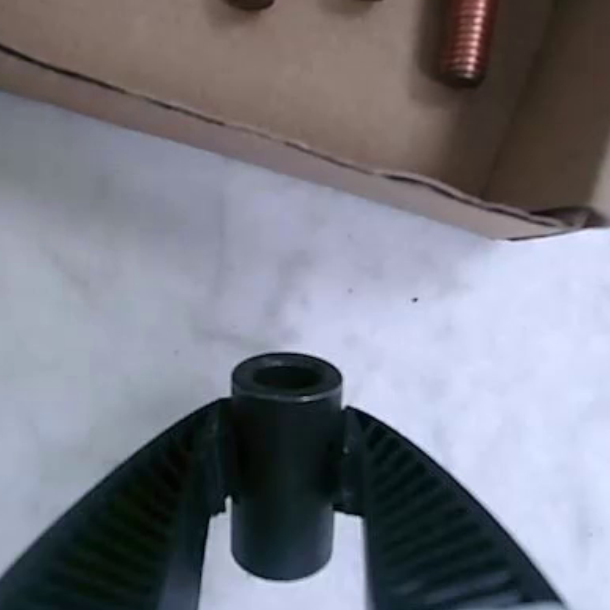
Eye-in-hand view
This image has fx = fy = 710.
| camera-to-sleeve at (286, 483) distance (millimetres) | 125 |
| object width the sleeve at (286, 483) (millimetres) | 20 |
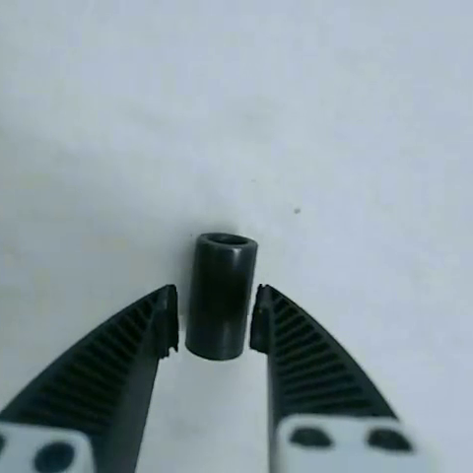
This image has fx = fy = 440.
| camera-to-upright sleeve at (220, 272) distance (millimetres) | 119 |
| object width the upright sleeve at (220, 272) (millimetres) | 17 |
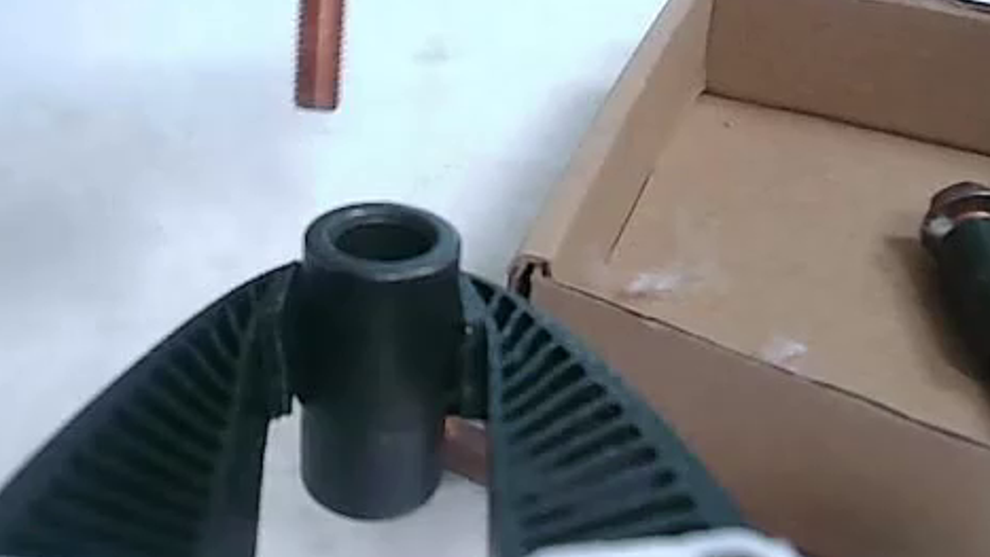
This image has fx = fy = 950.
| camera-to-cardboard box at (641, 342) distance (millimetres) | 146 |
